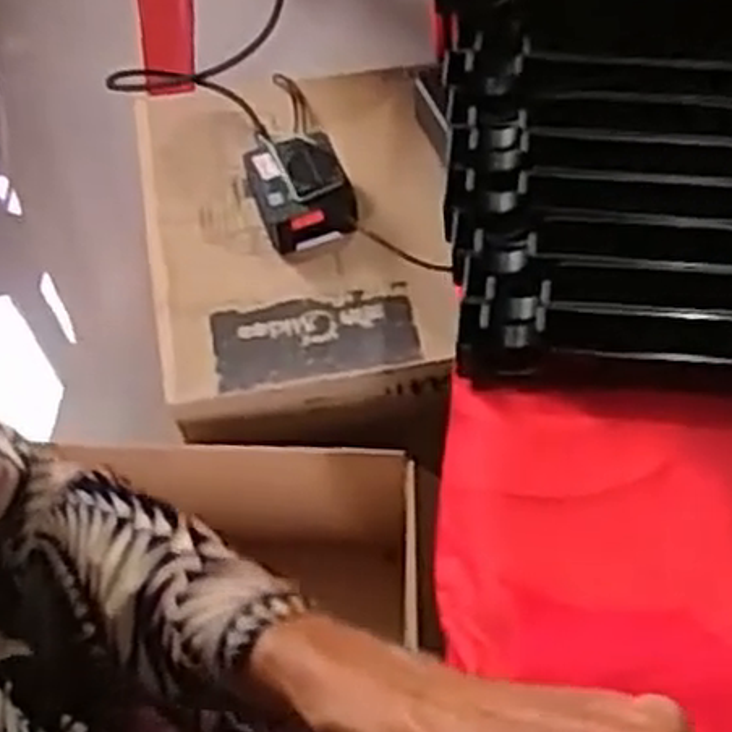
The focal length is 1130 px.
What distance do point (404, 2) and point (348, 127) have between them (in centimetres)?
39.0

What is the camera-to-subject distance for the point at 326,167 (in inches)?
34.93

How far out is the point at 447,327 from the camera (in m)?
0.873

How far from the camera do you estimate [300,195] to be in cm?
88.3

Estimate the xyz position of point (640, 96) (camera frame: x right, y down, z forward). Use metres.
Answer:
(0.137, -0.134, 0.550)

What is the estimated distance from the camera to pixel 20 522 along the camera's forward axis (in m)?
0.433

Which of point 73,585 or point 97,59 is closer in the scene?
point 73,585

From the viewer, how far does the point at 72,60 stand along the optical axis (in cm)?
172.1

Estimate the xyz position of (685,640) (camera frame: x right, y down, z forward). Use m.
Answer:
(0.128, 0.110, 0.442)

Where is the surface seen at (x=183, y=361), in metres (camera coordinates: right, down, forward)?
(-0.137, -0.003, 0.877)

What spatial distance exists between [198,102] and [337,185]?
0.634 feet

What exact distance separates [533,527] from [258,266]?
499 mm

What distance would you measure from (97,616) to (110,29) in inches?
54.85

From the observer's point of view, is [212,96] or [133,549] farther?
[212,96]

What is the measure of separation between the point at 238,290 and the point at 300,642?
1.781 ft

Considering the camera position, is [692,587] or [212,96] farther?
[212,96]

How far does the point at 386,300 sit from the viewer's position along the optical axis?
2.935 ft

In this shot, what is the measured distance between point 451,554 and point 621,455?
0.085m

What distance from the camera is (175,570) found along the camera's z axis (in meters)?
0.415

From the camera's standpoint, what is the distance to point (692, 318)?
1.585ft

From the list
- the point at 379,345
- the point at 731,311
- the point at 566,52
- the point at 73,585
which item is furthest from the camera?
the point at 379,345

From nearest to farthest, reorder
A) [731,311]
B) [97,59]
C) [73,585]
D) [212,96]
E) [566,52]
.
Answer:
[73,585], [731,311], [566,52], [212,96], [97,59]

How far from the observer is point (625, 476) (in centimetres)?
47.6
